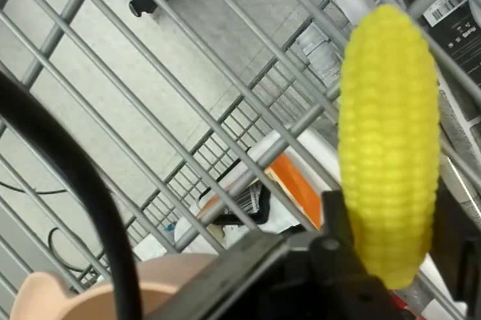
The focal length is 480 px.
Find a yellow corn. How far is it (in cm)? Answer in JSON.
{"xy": [389, 134], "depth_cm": 14.4}
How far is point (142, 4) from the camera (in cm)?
87.7
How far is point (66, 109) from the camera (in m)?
1.124
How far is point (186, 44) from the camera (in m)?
0.953
